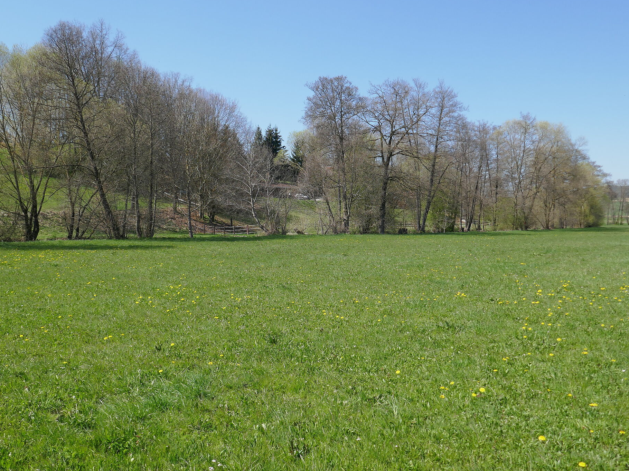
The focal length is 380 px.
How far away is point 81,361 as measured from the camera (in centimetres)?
645

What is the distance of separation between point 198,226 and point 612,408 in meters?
51.3

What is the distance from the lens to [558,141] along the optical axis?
2357 inches

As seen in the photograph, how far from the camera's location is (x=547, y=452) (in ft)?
12.9

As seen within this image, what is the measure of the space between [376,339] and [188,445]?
174 inches

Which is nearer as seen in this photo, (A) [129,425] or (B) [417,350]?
(A) [129,425]

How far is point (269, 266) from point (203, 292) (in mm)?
5833

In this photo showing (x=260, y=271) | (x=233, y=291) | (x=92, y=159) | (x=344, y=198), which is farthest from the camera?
(x=344, y=198)

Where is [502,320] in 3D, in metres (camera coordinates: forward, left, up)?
(8.81, -4.33, -1.95)

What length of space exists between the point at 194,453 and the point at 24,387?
3217 mm

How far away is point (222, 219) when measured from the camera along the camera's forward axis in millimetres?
62418

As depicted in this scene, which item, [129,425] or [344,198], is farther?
[344,198]

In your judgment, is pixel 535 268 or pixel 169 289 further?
pixel 535 268

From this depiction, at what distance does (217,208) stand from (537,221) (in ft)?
168

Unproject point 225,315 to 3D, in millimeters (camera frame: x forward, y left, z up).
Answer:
(9398, 2193, -1969)

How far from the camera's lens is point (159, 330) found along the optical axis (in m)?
8.23

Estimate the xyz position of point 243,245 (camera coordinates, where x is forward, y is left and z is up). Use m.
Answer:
(27.77, 5.12, -0.77)

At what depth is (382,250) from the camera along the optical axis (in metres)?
25.1

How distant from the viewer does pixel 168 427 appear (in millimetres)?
4421

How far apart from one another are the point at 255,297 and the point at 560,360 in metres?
7.69

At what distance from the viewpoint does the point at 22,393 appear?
521 cm

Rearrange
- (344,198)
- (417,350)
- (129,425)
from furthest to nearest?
(344,198)
(417,350)
(129,425)

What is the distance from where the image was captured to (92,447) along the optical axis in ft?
13.4
